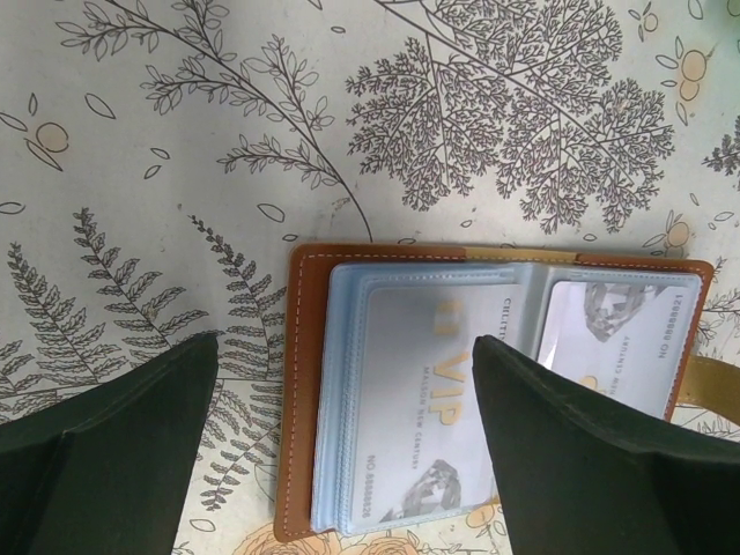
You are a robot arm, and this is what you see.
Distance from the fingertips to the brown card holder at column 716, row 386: 154 mm.
